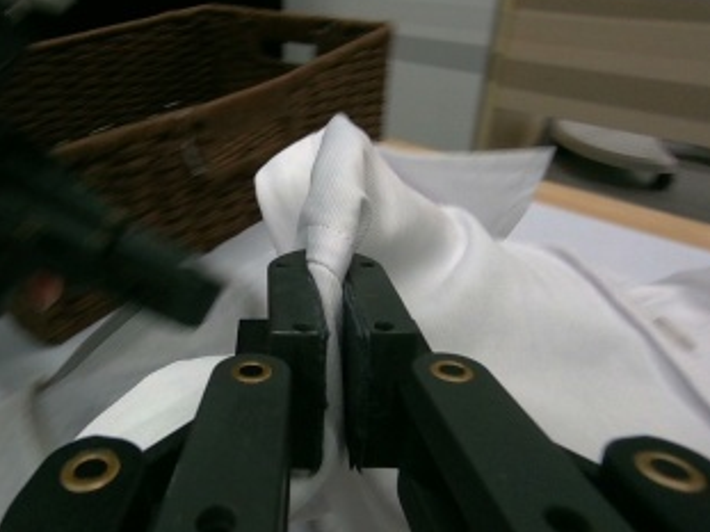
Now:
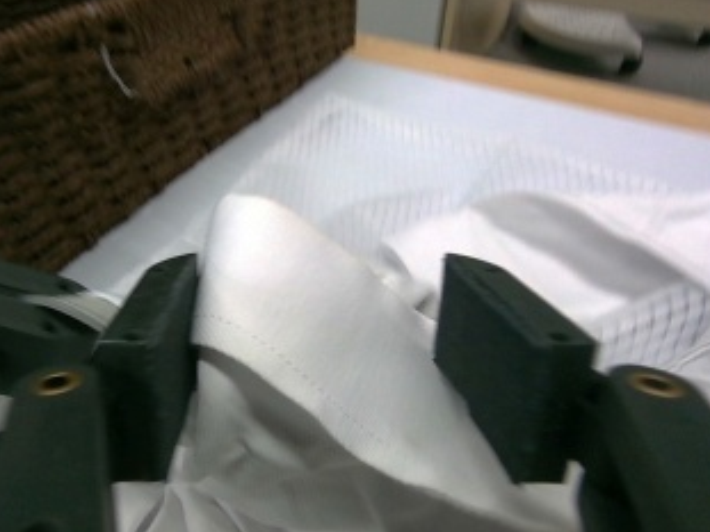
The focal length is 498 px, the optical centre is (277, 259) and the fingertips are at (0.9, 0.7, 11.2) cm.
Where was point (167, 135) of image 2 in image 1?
[223, 206]
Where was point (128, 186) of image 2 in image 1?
[187, 242]
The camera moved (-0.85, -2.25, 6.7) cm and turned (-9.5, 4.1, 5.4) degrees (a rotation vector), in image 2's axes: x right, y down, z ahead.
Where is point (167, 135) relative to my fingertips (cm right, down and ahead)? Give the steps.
Same point in image 1: (223, 206)
Lens distortion: small
Without the rotation = (223, 206) rotated by (9.5, -4.1, -5.4) degrees = (175, 127)
Parallax in x = 175 - 167 = 8 px, too small to triangulate
Depth by eye ≈ 29.2 cm
Right of the camera = (x - centre x) * depth / focal length = (167 - 277) * 29.2 / 498 = -6.4 cm
Down from the camera = (y - centre y) * depth / focal length = (135 - 259) * 29.2 / 498 = -7.3 cm
Offset = (right, down, depth) - fingertips = (-6.4, -7.3, 29.2) - (0.9, 0.7, 11.2) = (-7.3, -8.0, 18.0) cm
Between the fingers? no
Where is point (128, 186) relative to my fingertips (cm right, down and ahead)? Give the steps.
Same point in image 1: (187, 242)
Lens distortion: small
Without the rotation = (187, 242) rotated by (9.5, -4.1, -5.4) degrees = (142, 168)
Parallax in y = 168 - 186 = -18 px
Pixels from centre = 168 - 259 = -91 px
Depth = (focal length * move down - pixels from centre * move ahead) / parallax = (498 * (-2.25) - (-91) * 6.7) / (-18) = (-1120.5 - (-609.7)) / (-18) = -510.8 / (-18) = 28.4 cm
Right of the camera = (x - centre x) * depth / focal length = (128 - 277) * 28.4 / 498 = -8.5 cm
Down from the camera = (y - centre y) * depth / focal length = (186 - 259) * 28.4 / 498 = -4.2 cm
Offset = (right, down, depth) - fingertips = (-8.5, -4.2, 28.4) - (0.9, 0.7, 11.2) = (-9.4, -4.9, 17.2) cm
Between the fingers? no
